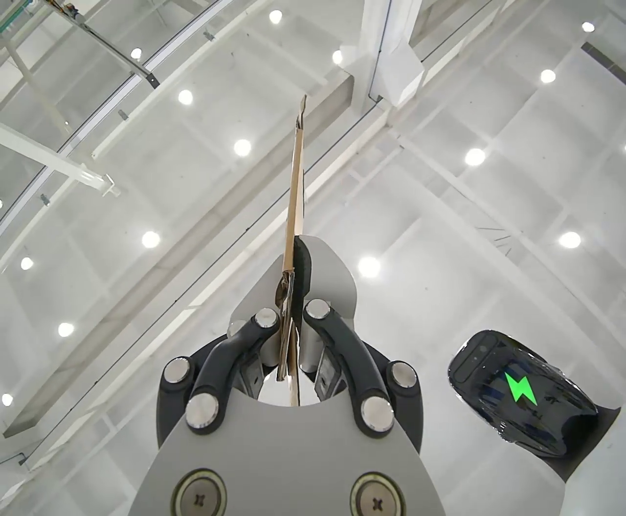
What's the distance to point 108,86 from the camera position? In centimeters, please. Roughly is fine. 312 cm
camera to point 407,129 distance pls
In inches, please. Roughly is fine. 121 in
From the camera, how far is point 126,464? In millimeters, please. 3118 mm
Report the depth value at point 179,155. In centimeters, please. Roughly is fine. 328 cm
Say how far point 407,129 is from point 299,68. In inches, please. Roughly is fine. 69 in
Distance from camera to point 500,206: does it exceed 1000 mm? Yep
